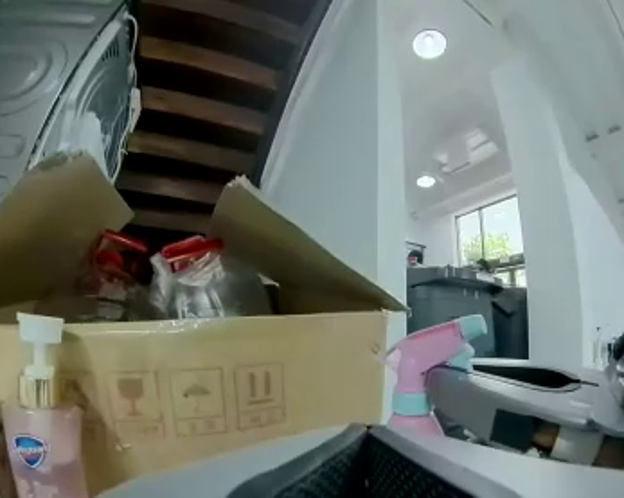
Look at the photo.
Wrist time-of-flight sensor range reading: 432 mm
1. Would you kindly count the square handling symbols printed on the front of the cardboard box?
Three symbols
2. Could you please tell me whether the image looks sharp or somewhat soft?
Somewhat soft
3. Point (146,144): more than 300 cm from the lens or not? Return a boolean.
False
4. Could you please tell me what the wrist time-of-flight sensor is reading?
432 mm
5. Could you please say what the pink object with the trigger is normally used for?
It is normally used for spraying liquid.
